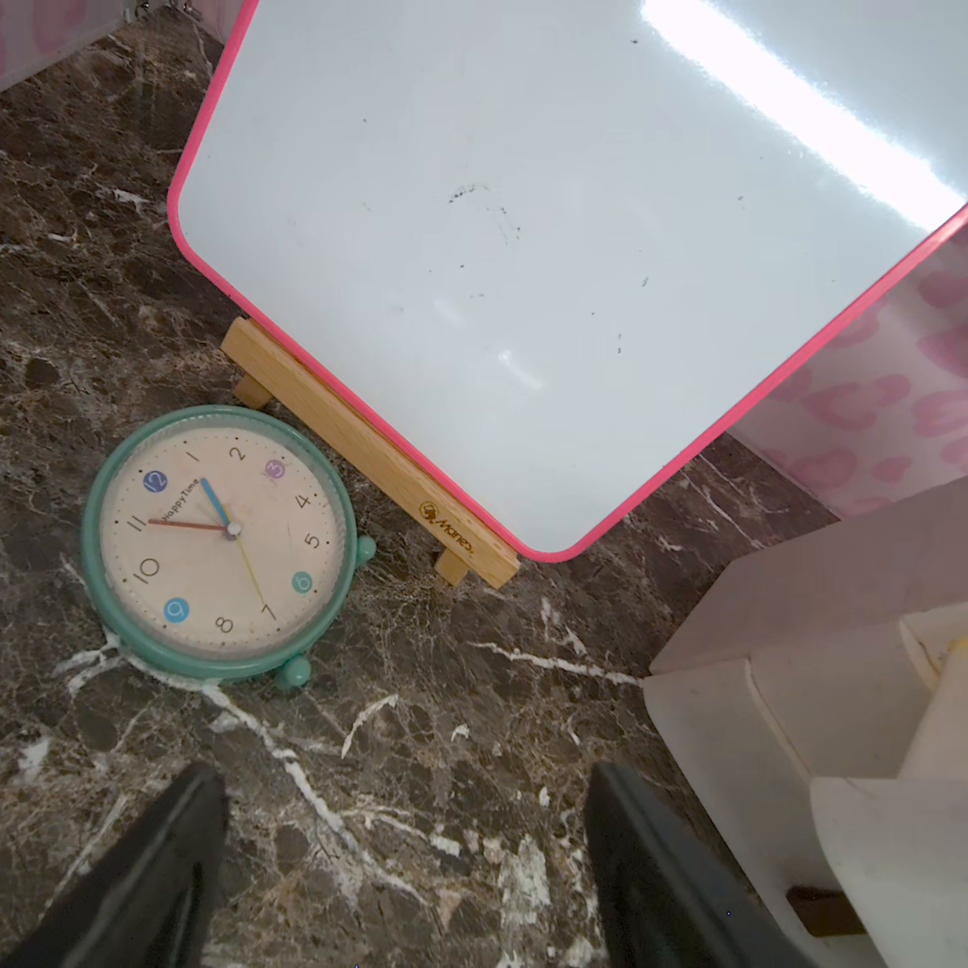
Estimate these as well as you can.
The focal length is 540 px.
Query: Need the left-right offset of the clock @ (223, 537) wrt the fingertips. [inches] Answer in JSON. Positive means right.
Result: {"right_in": -3.4}
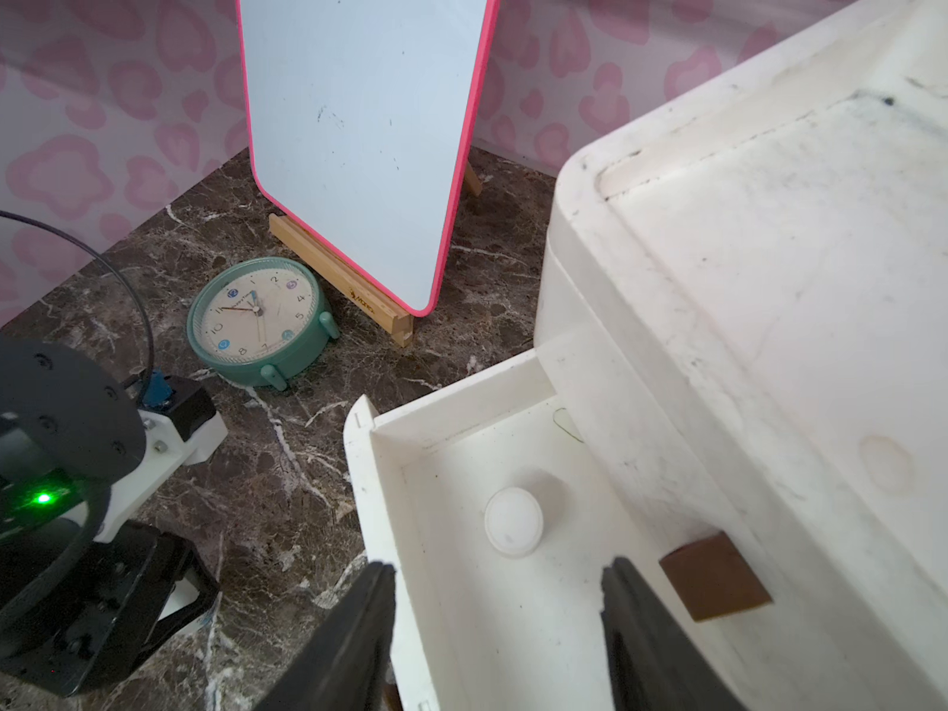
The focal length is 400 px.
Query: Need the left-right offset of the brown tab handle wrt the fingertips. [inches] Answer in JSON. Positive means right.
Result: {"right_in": 2.7}
